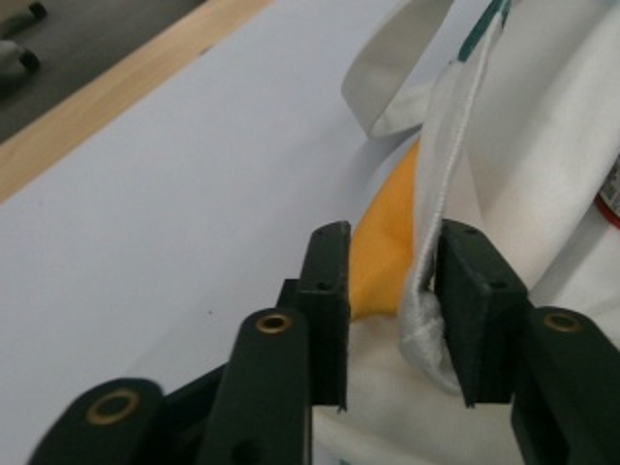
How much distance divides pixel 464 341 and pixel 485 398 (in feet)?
0.035

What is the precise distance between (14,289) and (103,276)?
0.184 ft

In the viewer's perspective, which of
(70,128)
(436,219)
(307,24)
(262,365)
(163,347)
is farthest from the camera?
(70,128)

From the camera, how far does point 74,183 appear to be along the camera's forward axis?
0.291 meters

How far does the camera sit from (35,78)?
154.9 centimetres

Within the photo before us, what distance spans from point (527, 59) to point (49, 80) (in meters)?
1.740

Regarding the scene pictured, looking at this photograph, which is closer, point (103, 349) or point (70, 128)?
point (103, 349)

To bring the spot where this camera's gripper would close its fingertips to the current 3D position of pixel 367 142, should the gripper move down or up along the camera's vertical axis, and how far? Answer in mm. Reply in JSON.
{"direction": "up", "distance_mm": 61}

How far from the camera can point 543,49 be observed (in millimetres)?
152

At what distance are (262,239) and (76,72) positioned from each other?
1.590m

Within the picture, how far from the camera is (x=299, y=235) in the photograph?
0.745ft

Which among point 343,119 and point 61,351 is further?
point 343,119

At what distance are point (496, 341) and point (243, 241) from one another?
176 millimetres

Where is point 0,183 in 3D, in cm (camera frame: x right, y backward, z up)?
(-23.2, -34.1, 3.7)

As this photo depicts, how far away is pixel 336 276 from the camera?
3.28 inches

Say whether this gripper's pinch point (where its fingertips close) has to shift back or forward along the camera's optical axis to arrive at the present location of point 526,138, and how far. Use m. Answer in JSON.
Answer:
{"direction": "forward", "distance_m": 0.033}

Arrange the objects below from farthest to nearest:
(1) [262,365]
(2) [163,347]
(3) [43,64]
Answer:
(3) [43,64] > (2) [163,347] > (1) [262,365]

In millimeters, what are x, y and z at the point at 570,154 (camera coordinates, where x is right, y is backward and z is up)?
(87, -132, 26)

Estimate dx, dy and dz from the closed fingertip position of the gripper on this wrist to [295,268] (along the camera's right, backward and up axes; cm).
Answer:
(-2.8, -10.5, -1.1)

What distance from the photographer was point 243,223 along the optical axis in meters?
0.240

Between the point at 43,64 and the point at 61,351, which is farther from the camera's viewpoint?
the point at 43,64

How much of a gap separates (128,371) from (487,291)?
0.192 m

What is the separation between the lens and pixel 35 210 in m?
0.287

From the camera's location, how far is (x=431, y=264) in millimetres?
96

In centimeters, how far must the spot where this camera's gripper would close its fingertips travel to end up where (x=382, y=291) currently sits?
1.8

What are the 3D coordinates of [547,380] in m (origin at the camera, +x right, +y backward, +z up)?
(0.034, -0.057, -0.022)

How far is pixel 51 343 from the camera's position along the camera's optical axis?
0.759 feet
